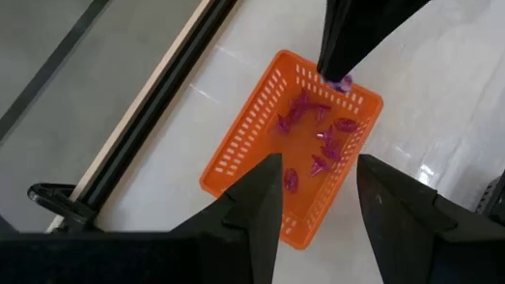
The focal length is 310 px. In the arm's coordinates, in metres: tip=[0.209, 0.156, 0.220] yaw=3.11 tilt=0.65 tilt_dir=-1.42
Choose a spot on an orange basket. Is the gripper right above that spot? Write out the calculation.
Orange basket: pixel (249, 142)
Going straight down, the gripper lands at: (331, 191)
Error right in the picture ≈ -0.086 m
Error up in the picture ≈ 0.053 m
Picture right, in the arm's axes = (cos(yaw), sin(yaw)) = (cos(3.11), sin(3.11)) = (-1.000, 0.032)
Picture up, in the arm's axes = (-sin(yaw), cos(yaw)) = (-0.032, -1.000)
Move = error right · picture right + error up · picture up = -0.086 · (-1.000, 0.032) + 0.053 · (-0.032, -1.000) = (0.084, -0.056) m
Target = tip + move = (0.209, 0.156) + (0.084, -0.056) = (0.293, 0.100) m
Distance to move = √(0.084² + (-0.056)²) = 0.101 m
Lined up (within 0.02 m)? 0.101 ≥ 0.02, so no
